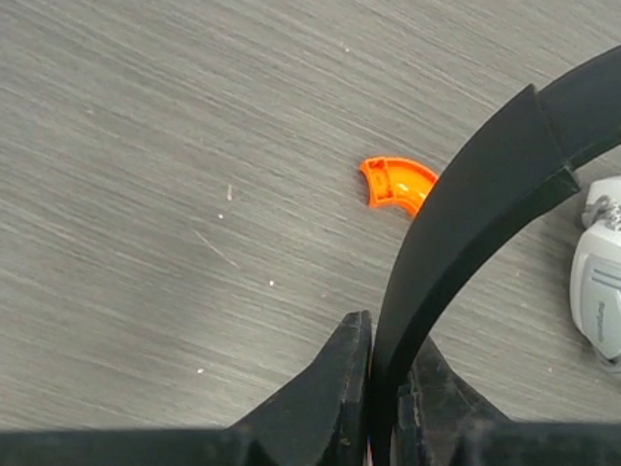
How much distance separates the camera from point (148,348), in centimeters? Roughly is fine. 41
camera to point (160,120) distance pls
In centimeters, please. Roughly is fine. 44
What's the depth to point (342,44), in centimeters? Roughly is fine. 49
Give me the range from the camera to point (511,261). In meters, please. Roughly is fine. 0.48
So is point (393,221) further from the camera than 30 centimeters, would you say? yep
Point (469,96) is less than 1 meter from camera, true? yep
